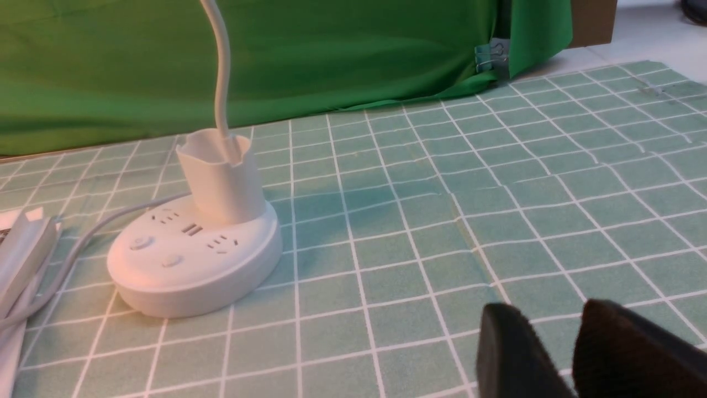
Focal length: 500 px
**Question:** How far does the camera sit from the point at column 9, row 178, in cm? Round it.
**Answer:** Looks like 59 centimeters.

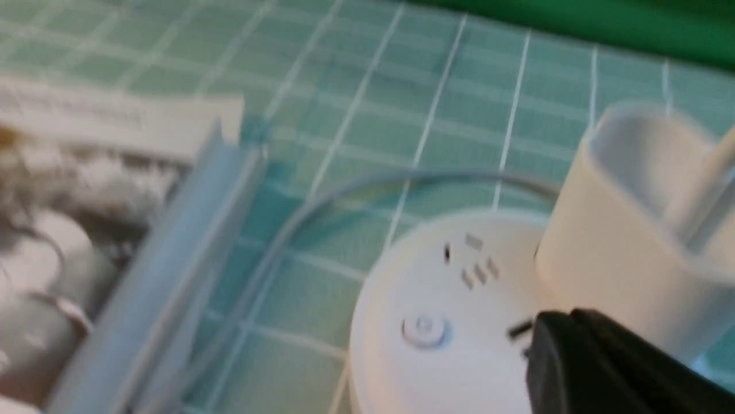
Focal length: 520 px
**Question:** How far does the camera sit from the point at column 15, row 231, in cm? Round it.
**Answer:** Looks like 21 centimeters.

